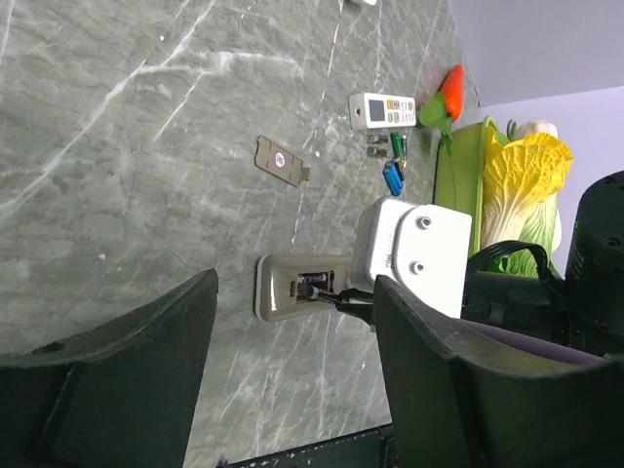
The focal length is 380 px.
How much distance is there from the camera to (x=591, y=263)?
0.491 feet

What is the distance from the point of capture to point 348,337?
40.4cm

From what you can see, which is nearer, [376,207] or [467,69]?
[376,207]

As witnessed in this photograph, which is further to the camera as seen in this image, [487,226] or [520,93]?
[520,93]

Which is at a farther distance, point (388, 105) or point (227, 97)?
point (388, 105)

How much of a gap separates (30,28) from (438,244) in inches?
7.76

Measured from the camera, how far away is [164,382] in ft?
0.314

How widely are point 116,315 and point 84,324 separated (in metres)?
0.016

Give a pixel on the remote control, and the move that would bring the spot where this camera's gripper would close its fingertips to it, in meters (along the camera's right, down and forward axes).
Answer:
(283, 290), offset (-0.014, 0.021, 0.127)

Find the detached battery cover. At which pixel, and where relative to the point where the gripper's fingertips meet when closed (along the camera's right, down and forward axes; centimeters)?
[281,161], offset (-1.7, -7.7, 15.2)

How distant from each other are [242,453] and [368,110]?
324mm

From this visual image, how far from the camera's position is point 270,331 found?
11.77 inches

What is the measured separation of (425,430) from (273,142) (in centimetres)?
24.5

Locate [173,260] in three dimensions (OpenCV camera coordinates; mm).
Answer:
(-81, 14, 224)

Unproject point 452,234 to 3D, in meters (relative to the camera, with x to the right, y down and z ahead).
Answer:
(0.061, -0.001, 0.163)

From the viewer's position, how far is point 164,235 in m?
0.219

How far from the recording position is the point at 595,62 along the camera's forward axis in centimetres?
75.3

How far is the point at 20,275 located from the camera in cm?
16.2

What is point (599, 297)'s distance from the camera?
156mm
